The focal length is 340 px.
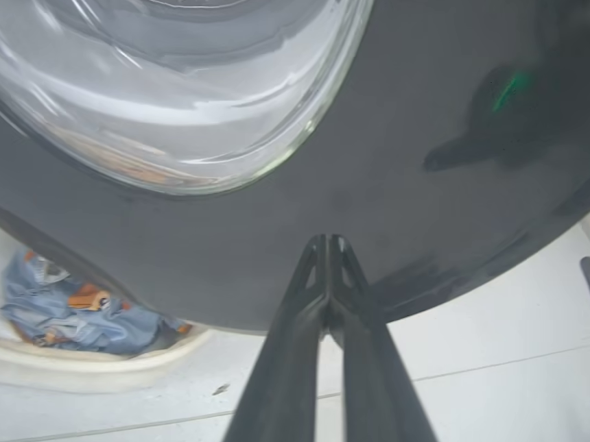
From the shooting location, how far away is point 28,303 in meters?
0.370

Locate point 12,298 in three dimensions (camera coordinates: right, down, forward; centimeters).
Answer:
(-28.6, 7.8, 37.0)

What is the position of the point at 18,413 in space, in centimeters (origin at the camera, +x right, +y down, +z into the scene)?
(-34.4, 24.1, 45.3)

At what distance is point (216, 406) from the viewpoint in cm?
58.5

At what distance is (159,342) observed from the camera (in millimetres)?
417

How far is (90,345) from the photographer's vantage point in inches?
14.87

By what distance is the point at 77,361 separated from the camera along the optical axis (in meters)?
0.381

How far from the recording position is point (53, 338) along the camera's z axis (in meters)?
0.372

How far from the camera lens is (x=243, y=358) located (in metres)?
0.644

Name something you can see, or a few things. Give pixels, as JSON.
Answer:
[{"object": "ajar washing machine door", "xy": [450, 107]}]

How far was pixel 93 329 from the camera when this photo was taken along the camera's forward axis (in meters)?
0.377
